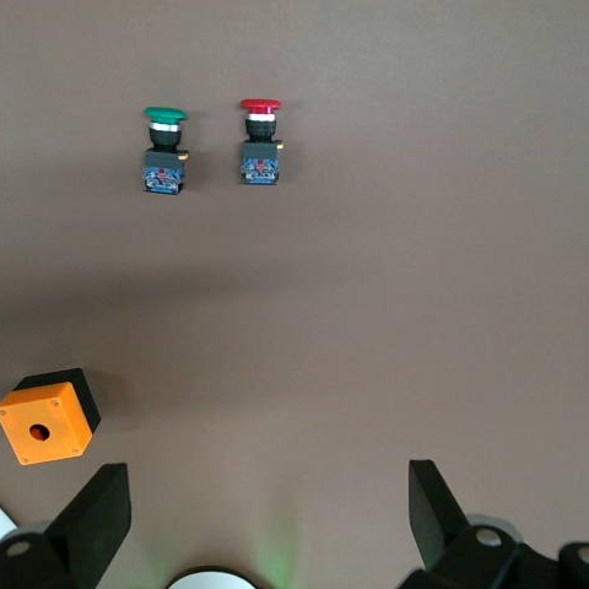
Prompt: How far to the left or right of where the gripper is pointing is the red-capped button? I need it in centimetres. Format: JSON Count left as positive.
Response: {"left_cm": 2.8}

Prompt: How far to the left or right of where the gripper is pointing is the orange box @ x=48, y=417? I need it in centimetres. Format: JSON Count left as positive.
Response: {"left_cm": 25.8}

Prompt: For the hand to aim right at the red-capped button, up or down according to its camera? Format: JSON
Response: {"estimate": "up"}

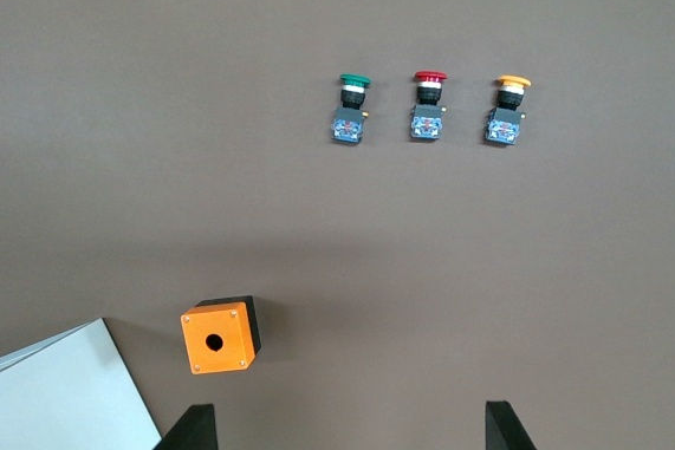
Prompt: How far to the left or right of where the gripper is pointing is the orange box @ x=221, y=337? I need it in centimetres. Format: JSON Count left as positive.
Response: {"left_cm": 18.3}

